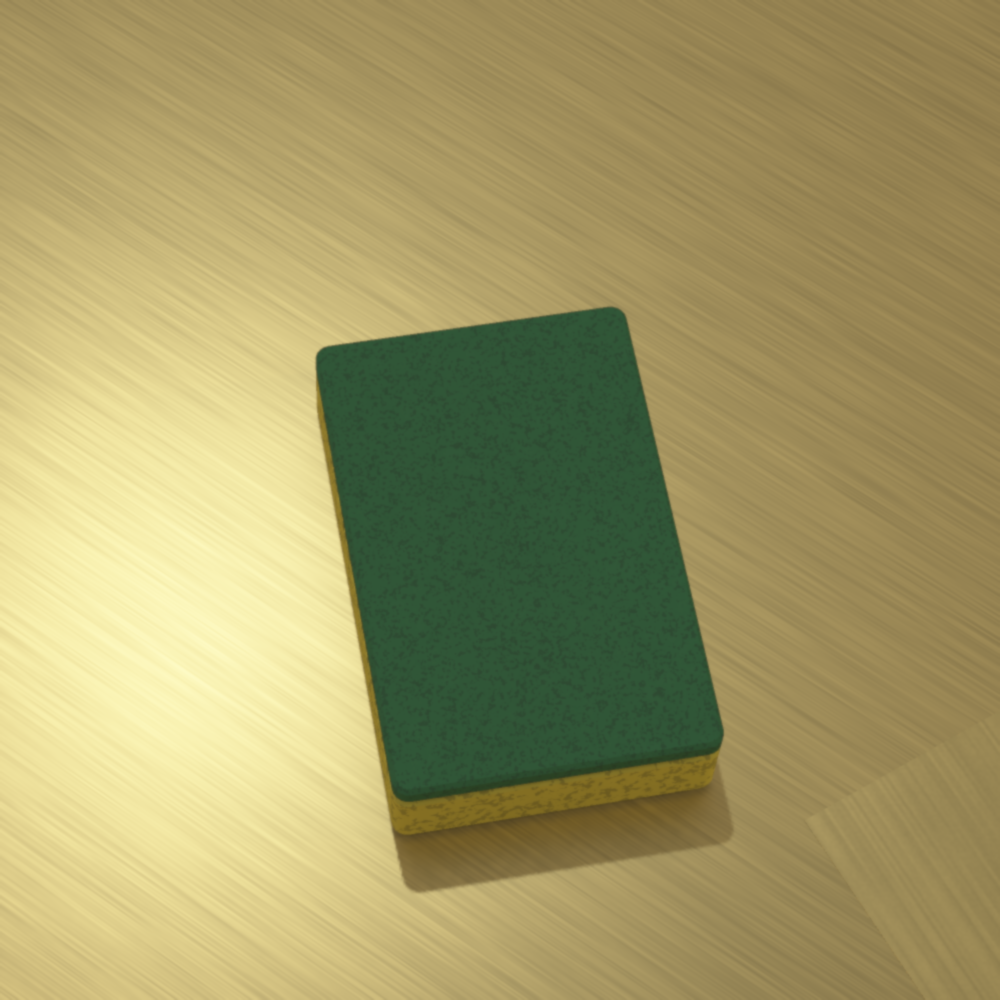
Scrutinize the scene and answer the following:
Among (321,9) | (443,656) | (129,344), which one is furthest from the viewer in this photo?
(321,9)

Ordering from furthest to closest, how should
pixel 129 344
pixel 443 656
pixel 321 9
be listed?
1. pixel 321 9
2. pixel 129 344
3. pixel 443 656

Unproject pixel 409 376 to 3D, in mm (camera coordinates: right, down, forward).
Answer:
(-21, -29, 700)

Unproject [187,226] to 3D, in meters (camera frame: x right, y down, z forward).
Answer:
(-0.077, -0.068, 0.748)

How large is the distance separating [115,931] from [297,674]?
7.3 centimetres

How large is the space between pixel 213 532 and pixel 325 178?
10.2 cm

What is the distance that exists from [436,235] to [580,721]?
0.483 ft

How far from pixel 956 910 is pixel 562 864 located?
88 millimetres

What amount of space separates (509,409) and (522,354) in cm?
1.5

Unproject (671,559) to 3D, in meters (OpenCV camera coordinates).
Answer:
(0.039, 0.013, 0.682)

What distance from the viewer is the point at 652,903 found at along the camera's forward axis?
2.205 ft

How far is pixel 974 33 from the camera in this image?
0.78m

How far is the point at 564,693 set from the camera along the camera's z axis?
66.5 cm

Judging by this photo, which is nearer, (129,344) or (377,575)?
(377,575)

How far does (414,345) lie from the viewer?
27.73 inches

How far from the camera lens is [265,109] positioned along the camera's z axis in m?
0.77

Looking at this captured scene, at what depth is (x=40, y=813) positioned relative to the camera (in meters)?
0.68

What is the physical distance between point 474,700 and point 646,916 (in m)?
0.06

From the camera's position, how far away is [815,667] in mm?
700

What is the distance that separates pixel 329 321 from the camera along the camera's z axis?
2.418ft

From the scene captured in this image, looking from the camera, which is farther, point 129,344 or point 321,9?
point 321,9

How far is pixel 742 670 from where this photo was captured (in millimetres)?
699
